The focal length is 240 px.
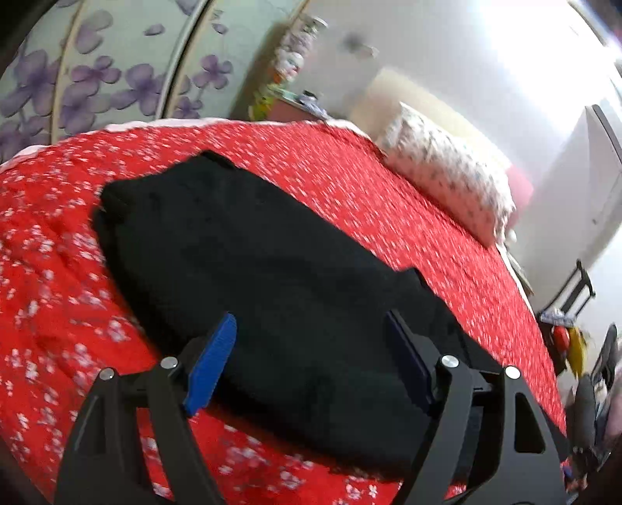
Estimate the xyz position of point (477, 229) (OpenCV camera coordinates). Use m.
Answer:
(0.812, -0.123, 0.952)

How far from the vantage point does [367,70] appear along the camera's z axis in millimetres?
1418

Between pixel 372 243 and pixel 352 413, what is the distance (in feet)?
1.010

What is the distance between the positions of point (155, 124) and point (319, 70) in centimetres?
178.6

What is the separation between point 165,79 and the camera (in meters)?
0.958

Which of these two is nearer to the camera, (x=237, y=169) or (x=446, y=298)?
(x=237, y=169)

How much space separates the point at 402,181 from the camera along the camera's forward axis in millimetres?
942

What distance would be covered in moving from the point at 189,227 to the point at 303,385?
5.96 inches

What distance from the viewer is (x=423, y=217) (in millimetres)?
725

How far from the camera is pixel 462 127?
1.306 metres

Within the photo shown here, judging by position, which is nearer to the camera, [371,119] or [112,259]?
[112,259]

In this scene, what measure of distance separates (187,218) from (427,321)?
28.7cm

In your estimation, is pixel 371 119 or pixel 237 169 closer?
pixel 237 169

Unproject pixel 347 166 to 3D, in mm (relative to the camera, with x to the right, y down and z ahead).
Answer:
(112, -271, 693)

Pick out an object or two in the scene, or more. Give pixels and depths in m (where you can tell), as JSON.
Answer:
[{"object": "long black cotton pants", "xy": [272, 272]}, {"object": "white speckled pillow", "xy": [447, 182], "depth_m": 0.932}]

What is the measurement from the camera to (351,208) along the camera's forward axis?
1.552 ft

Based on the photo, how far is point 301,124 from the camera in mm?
852

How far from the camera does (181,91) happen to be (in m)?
1.138
